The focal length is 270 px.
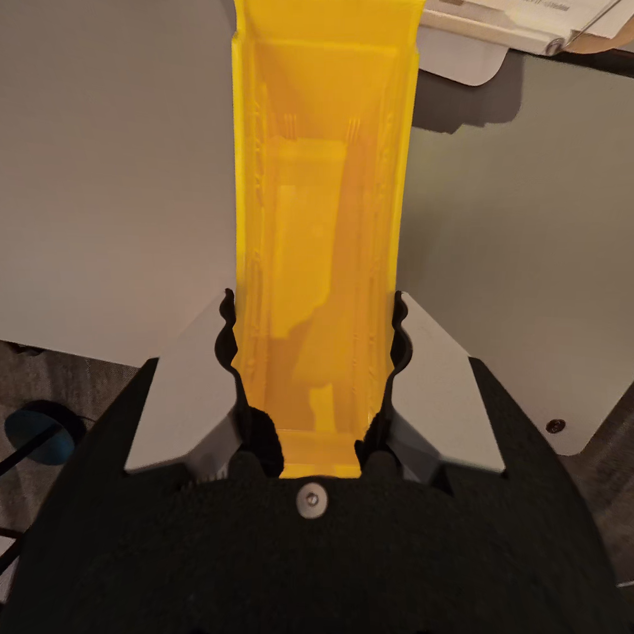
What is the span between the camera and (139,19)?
0.338 meters

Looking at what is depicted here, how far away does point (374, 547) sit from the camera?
4.4 centimetres

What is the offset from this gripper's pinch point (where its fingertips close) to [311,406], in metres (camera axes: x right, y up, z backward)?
(-0.005, -0.105, -0.113)

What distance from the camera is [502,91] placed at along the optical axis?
0.342m

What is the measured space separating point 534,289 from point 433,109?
0.310 metres

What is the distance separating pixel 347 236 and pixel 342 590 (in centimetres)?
25.0

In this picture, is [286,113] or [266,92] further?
[286,113]

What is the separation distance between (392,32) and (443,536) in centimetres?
23.6

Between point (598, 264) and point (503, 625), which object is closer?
point (503, 625)

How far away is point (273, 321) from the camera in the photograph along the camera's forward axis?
0.263 m

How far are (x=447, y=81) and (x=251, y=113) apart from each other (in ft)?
1.070

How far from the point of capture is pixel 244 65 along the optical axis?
5.92 inches

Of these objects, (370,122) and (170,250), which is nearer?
(370,122)

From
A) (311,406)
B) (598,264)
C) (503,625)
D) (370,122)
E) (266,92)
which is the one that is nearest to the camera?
(503,625)

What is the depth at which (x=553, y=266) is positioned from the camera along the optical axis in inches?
16.24

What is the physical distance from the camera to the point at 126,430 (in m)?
0.066

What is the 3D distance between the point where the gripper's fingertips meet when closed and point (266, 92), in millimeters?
163

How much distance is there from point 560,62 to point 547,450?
0.502 meters

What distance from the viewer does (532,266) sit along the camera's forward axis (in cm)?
41.4

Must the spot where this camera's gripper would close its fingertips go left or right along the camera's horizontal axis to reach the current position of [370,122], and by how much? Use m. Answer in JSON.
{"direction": "right", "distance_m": 0.045}

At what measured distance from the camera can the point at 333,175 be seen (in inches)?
10.02

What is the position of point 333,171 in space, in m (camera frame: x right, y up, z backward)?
(0.015, 0.139, -0.254)

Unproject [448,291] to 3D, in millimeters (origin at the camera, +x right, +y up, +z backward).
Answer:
(216, 41, -437)

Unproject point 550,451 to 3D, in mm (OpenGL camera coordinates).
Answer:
(54, -31, -61)

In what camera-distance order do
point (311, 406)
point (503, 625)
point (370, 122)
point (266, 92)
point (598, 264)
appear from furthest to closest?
1. point (598, 264)
2. point (311, 406)
3. point (370, 122)
4. point (266, 92)
5. point (503, 625)

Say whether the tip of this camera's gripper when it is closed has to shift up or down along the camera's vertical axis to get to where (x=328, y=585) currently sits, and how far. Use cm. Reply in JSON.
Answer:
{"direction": "down", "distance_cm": 5.6}

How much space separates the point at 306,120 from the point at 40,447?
6.741ft
